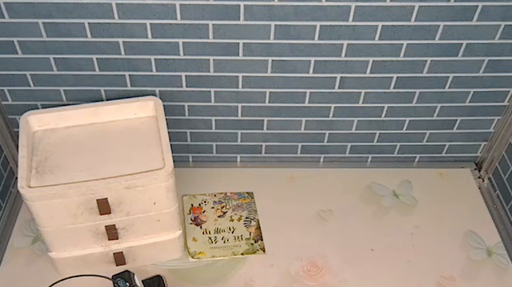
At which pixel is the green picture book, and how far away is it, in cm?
(223, 224), 111.4 cm
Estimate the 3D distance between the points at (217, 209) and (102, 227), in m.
0.296
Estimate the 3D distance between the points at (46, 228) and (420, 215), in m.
0.825
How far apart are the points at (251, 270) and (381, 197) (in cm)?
38.0
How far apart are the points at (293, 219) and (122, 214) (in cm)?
40.6
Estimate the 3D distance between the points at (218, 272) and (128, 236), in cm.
20.4
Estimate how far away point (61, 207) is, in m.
0.875
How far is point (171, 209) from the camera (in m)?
0.944
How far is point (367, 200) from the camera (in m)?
1.173
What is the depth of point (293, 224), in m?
1.120
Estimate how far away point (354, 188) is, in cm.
119.2
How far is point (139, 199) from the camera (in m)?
0.893
